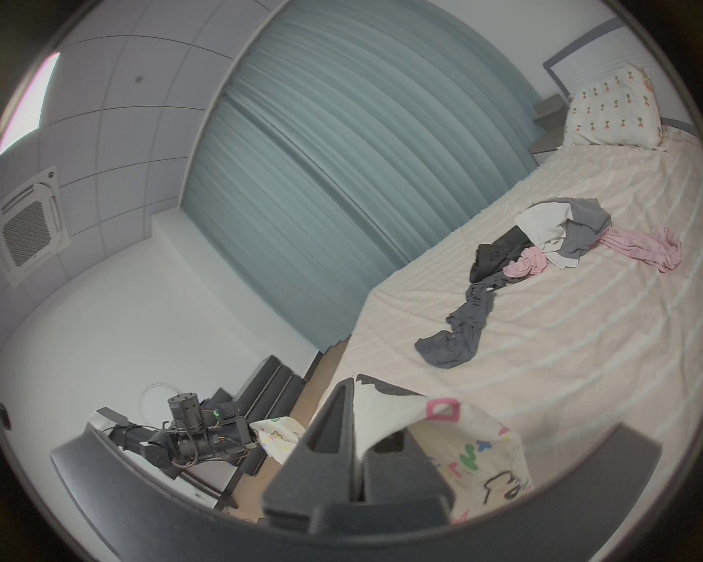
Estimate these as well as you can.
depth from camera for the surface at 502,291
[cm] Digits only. 45.6
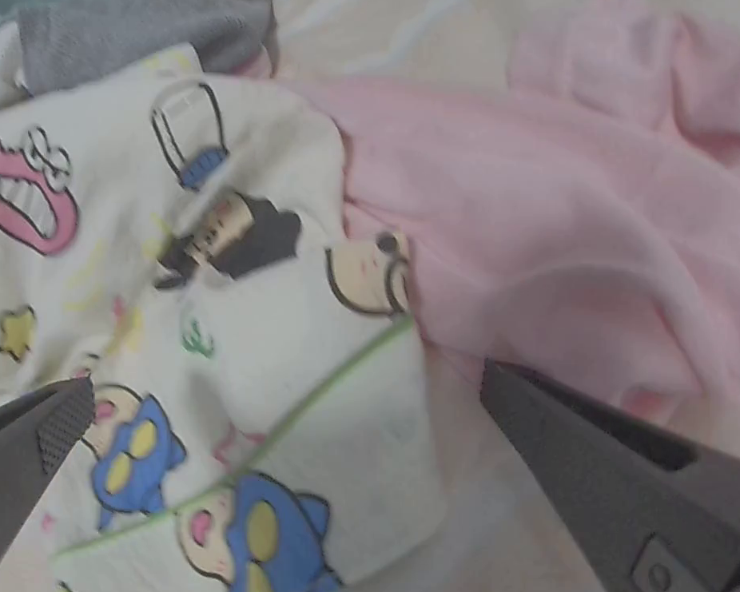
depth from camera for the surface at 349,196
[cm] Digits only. 13.0
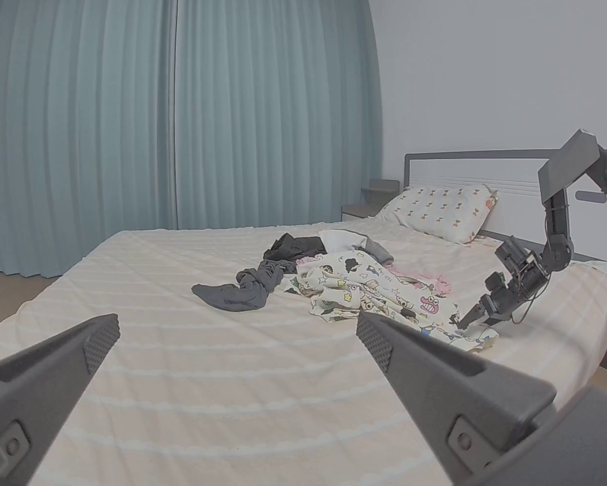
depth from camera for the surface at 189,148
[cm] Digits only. 146.3
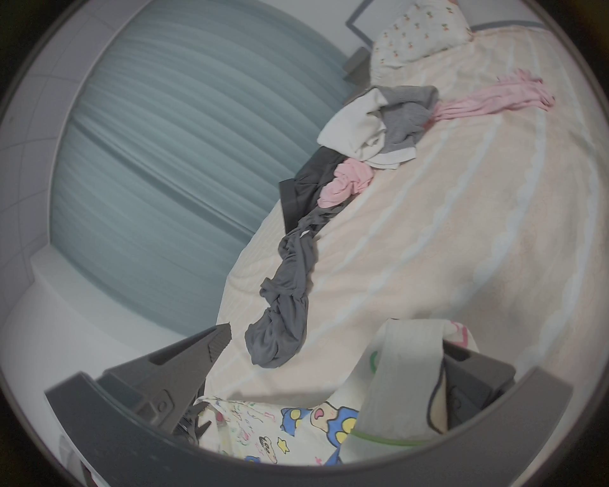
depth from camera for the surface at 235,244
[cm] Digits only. 133.0
